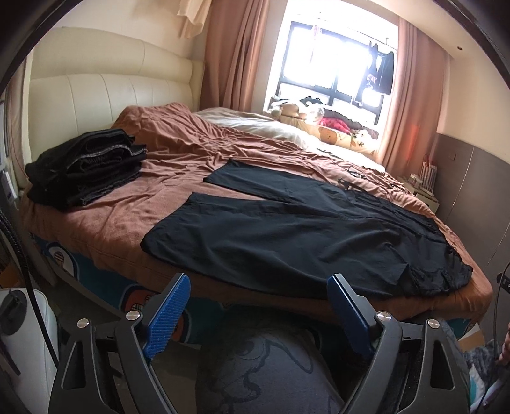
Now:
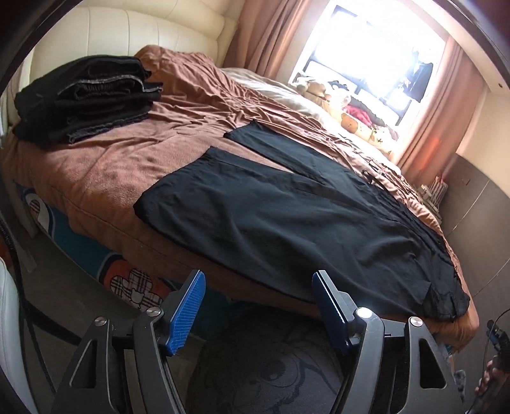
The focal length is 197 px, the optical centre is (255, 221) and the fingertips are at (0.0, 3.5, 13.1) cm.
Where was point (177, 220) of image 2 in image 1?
[169, 249]
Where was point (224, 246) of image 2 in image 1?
[201, 261]
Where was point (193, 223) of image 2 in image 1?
[180, 250]
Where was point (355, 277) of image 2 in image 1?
[313, 272]
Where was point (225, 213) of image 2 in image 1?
[201, 240]
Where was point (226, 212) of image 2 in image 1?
[202, 240]
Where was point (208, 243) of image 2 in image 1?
[190, 261]
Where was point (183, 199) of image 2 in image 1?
[172, 235]
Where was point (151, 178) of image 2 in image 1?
[149, 225]
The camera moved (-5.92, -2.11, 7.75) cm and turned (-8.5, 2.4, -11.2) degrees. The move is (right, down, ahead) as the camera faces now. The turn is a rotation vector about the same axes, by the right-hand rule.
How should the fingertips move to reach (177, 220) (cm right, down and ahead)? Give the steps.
Same point in image 1: (169, 249)
Lens distortion: too large to triangulate
Depth by eye ≈ 16.5 cm
Right of the camera ≈ -6.9 cm
Down from the camera ≈ 0.0 cm
Offset = (right, down, depth) − fingertips = (-6.9, 0.0, 16.5) − (0.0, 3.5, 13.1) = (-6.9, -3.5, 3.4) cm
If I closed now, would that point be between the fingertips? no
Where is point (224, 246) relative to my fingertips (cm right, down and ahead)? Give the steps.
Same point in image 1: (201, 261)
Lens distortion: too large to triangulate
Depth by eye ≈ 17.2 cm
Right of the camera = (x − centre x) × depth ÷ focal length = (224 − 255) × 17.2 ÷ 197 = -2.7 cm
Down from the camera = (y − centre y) × depth ÷ focal length = (246 − 221) × 17.2 ÷ 197 = 2.2 cm
Offset = (right, down, depth) − fingertips = (-2.7, 2.2, 17.2) − (0.0, 3.5, 13.1) = (-2.7, -1.3, 4.1) cm
If I closed now, would that point be between the fingertips? no
